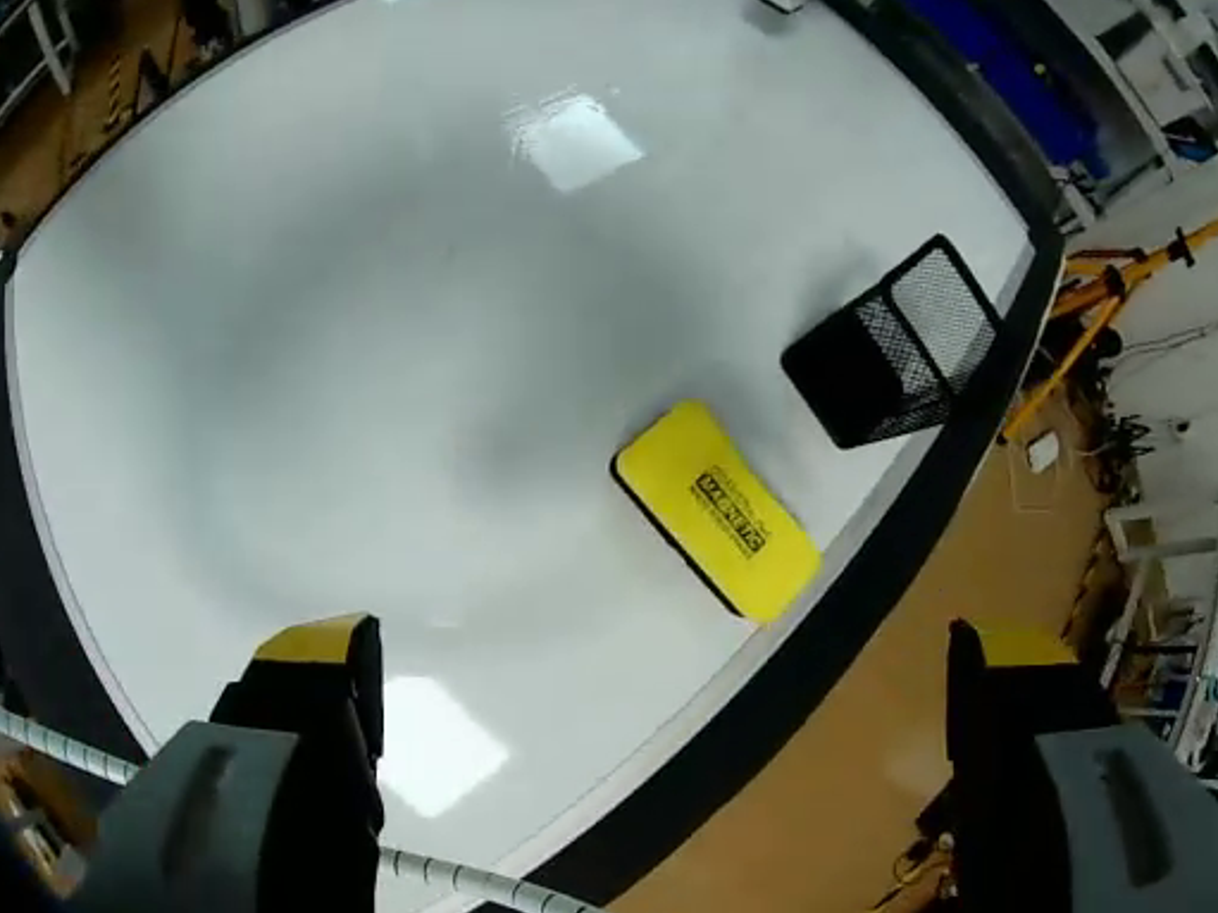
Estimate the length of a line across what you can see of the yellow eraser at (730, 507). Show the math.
Physical size ~ 5.2 cm
Endpoints: (678, 550), (761, 482)
Size in pixels = sqrt((761 - 678)**2 + (550 - 482)**2) = 107 px
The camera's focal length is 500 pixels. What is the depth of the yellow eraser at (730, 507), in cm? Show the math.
Distance from the camera = focal length * physical size / size in pixels = 500 * 5.2 / 107 = 24.3 cm
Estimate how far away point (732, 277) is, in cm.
29.4
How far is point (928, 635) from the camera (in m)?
1.191
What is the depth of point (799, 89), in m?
0.371
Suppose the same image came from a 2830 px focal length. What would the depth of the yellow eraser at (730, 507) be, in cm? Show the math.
Distance from the camera = focal length * physical size / size in pixels = 2830 * 5.2 / 107 = 137.5 cm
